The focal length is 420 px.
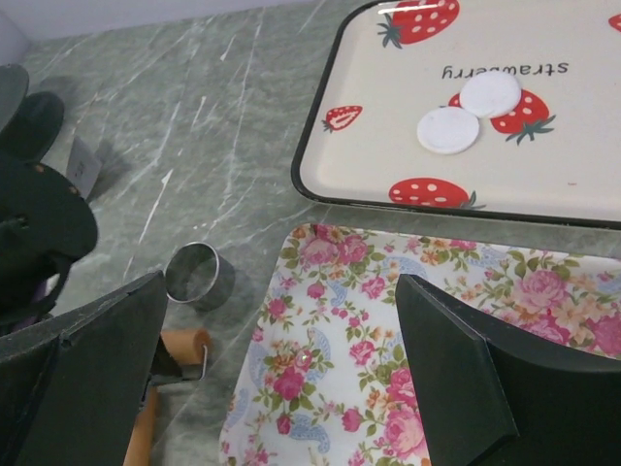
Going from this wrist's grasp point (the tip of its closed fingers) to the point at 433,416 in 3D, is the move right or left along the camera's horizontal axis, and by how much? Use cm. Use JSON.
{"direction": "right", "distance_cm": 4.3}

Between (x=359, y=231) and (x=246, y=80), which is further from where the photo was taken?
(x=246, y=80)

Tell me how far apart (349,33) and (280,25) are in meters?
0.119

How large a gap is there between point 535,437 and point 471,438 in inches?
1.00

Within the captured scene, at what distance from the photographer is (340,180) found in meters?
0.408

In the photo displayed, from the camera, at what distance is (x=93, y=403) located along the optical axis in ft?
0.318

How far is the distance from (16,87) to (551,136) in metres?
0.687

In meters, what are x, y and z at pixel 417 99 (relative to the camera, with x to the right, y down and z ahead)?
(0.106, -0.133, 0.420)

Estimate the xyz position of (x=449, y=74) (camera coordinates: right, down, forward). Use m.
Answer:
(0.138, -0.158, 0.420)

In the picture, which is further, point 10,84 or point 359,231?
point 10,84

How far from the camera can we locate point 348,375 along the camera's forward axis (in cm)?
32.9

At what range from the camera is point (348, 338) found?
0.341 meters

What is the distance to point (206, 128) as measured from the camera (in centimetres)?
51.4

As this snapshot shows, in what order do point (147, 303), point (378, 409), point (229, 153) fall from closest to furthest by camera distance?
point (147, 303)
point (378, 409)
point (229, 153)

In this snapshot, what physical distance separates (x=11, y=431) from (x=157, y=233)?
0.416m

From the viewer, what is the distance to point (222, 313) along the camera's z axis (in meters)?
0.392

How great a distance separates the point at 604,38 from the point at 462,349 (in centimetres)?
41.7

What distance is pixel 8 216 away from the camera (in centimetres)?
18.5

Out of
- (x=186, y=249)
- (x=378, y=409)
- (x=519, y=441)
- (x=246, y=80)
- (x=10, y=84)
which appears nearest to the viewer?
(x=519, y=441)

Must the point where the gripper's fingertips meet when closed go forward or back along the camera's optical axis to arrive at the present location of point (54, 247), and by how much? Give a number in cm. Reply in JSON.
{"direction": "forward", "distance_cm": 5.0}

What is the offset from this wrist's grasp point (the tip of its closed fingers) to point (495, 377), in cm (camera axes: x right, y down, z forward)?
(4.4, 0.8, -7.2)

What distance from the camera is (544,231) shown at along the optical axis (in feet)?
1.078

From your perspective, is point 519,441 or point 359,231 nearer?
point 519,441

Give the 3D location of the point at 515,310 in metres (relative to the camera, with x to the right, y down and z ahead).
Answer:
(0.149, 0.056, 0.309)

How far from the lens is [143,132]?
1.821 ft

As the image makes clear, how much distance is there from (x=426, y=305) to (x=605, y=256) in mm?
264

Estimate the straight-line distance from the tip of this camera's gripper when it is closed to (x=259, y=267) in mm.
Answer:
255
